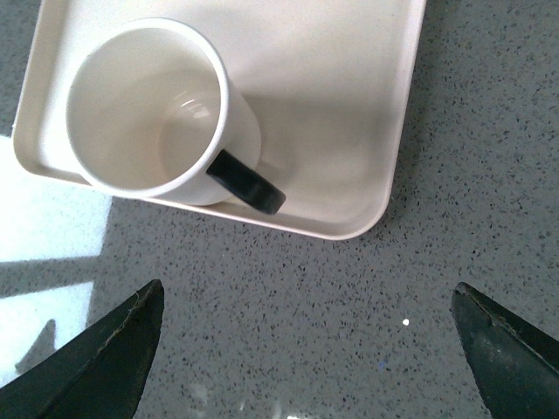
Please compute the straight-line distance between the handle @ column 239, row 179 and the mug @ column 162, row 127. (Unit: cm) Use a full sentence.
The distance from the handle @ column 239, row 179 to the mug @ column 162, row 127 is 12.1cm.

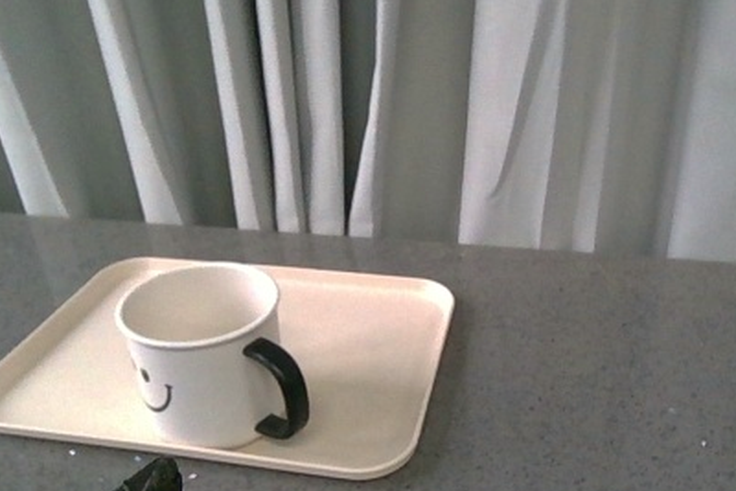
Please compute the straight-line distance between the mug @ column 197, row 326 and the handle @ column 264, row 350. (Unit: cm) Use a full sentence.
The distance from the mug @ column 197, row 326 to the handle @ column 264, row 350 is 9.0cm.

